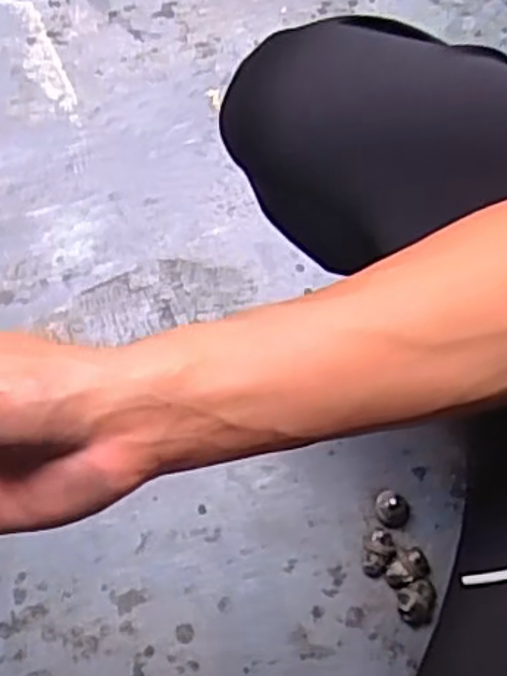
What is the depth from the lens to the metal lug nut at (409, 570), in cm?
71.0
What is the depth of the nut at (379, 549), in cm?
71.5
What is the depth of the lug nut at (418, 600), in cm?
69.9
